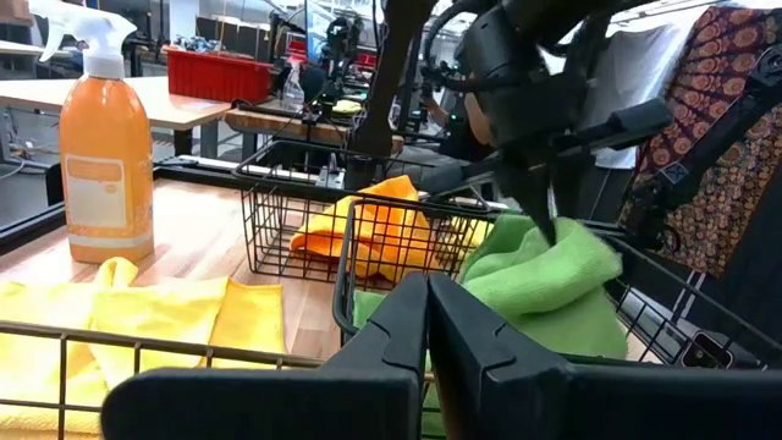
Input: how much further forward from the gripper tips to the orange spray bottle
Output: 30.5 centimeters
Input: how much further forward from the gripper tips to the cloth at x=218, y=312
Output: 20.1 centimeters
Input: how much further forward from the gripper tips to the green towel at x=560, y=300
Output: 14.3 centimeters
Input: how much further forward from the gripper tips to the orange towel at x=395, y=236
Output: 35.7 centimeters
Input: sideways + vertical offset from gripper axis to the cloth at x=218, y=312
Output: 16.5 centimeters left / 13.5 centimeters down
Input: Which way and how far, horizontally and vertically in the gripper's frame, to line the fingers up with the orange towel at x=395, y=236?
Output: 1.0 centimeters left / 12.6 centimeters down
